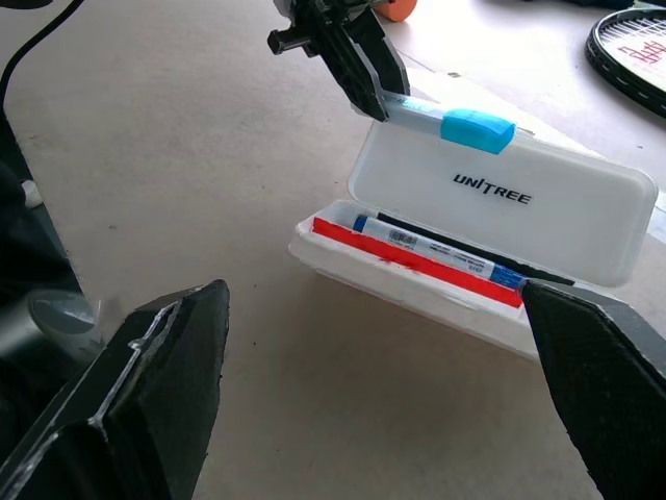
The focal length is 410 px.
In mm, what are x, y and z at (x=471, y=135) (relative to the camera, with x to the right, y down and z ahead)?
(86, -69, 241)

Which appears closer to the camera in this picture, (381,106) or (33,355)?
(381,106)

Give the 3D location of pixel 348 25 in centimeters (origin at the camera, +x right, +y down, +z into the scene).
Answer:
(1.3, -13.9, 24.8)

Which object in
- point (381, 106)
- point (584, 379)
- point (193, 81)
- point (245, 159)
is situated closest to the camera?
point (584, 379)

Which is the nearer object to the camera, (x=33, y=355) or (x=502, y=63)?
(x=33, y=355)

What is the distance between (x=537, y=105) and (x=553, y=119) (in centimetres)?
2.3

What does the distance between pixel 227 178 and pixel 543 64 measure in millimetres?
378

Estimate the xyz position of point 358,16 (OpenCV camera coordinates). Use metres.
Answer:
(0.020, -0.148, 0.254)

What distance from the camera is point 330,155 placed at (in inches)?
13.28

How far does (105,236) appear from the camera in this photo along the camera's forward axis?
28.0 centimetres

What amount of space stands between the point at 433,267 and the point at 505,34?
1.339ft

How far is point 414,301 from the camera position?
0.213 meters

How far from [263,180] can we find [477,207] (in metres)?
0.158

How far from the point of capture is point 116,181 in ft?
1.029

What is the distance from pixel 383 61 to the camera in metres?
0.269

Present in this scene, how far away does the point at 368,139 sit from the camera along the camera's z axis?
28.5 cm

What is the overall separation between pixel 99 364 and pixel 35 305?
0.383m

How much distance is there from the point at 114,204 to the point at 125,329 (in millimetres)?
264

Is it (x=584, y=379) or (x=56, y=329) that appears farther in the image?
(x=56, y=329)

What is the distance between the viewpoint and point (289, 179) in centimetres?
32.0

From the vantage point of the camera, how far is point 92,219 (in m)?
0.290

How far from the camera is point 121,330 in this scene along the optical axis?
2.74 inches

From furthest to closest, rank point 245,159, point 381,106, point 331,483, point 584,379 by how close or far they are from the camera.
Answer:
point 245,159
point 381,106
point 331,483
point 584,379
